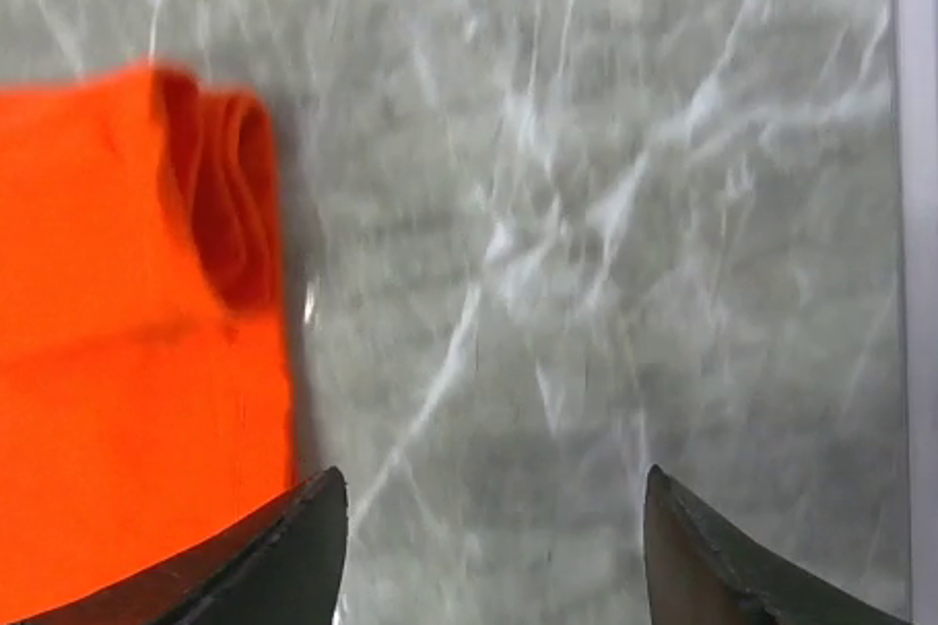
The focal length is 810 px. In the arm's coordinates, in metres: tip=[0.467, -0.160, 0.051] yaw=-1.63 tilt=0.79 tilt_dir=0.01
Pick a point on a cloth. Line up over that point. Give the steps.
Cloth: at (71, 390)
Spot straight below the gripper: (509, 459)
Error right in the image ≈ -0.101 m
Error up in the image ≈ 0.015 m
Image right, in the arm's axes = (cos(yaw), sin(yaw)) = (cos(-1.63), sin(-1.63)) = (-0.059, -0.998)
Image up, in the arm's axes = (-sin(yaw), cos(yaw)) = (0.998, -0.059)
Move = error right × image right + error up × image up = -0.101 × (-0.059, -0.998) + 0.015 × (0.998, -0.059) = (0.021, 0.100) m
Target = tip + move = (0.467, -0.160) + (0.021, 0.100) = (0.488, -0.060) m
Distance to move = √(0.021² + 0.100²) = 0.102 m
Already lined up (within 0.02 m)? 0.102 ≥ 0.02, so no
